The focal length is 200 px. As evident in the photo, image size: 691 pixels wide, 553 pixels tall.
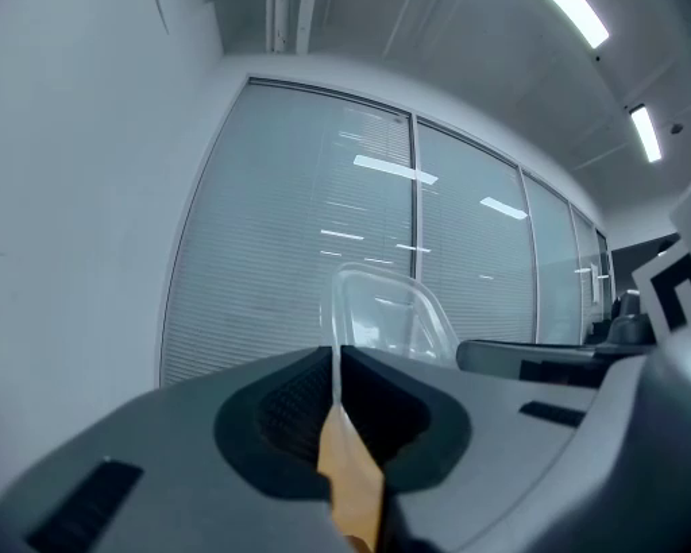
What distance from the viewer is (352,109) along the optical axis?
94.3 centimetres

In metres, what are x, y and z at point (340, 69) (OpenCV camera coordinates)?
(-0.012, -1.331, 0.923)

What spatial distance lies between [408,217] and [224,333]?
0.972 m

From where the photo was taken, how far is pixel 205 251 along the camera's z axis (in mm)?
701

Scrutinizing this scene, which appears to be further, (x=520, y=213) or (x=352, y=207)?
(x=520, y=213)

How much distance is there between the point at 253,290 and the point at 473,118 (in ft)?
6.566

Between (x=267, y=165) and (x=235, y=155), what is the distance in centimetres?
16.4

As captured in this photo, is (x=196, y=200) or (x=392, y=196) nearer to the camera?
(x=196, y=200)

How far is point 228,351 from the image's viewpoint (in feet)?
2.302

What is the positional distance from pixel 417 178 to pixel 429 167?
143 mm

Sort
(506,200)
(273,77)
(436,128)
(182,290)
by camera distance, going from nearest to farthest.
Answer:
(182,290) < (273,77) < (436,128) < (506,200)

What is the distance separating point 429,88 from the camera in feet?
3.684

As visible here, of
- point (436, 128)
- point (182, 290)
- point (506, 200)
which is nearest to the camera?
point (182, 290)

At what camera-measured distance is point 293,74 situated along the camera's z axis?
2.736 ft

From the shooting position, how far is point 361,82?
0.951m

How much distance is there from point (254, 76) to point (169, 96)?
511 mm

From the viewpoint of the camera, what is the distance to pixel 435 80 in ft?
3.824

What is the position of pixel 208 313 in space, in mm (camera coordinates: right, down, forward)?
(-522, 155, 690)

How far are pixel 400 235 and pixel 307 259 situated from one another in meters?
0.460

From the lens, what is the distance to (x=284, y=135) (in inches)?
32.31

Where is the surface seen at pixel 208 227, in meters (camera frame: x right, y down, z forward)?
(-0.557, -0.190, 0.708)

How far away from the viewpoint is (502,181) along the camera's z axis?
1238 millimetres
